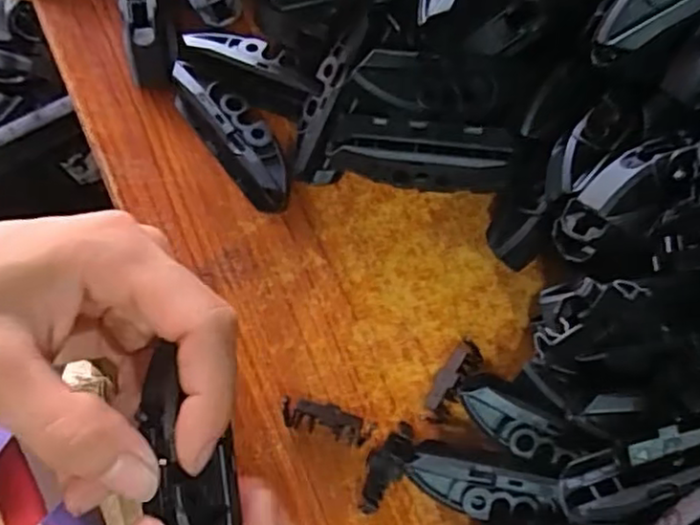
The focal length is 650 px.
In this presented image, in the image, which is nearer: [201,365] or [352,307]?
[201,365]

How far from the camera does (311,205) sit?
0.907 feet

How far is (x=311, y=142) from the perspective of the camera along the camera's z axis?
259mm

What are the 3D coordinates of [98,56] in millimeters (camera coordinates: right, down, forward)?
(-110, -90, 298)

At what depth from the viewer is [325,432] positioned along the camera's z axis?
9.99 inches

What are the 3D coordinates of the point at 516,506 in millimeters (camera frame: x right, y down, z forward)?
(60, 87, 229)

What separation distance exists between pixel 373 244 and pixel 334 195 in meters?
0.027

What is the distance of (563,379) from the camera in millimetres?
235

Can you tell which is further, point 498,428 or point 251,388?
point 251,388

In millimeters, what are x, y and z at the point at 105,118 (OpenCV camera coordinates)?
(-105, -62, 291)

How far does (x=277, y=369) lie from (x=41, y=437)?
103 mm

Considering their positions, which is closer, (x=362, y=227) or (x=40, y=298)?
(x=40, y=298)

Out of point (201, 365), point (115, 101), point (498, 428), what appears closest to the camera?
point (201, 365)

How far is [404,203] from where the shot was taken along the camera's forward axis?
27.6cm

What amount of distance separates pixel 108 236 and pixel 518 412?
0.147 m

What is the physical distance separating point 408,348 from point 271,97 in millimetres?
120

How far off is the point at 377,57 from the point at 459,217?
78 millimetres

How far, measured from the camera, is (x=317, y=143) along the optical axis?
10.15 inches

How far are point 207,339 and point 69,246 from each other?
0.147 feet

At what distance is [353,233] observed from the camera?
27.3 cm

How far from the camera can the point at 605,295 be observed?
17.4cm

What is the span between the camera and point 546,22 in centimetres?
24.2

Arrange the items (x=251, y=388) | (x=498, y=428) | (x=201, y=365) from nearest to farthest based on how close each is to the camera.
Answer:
(x=201, y=365) < (x=498, y=428) < (x=251, y=388)
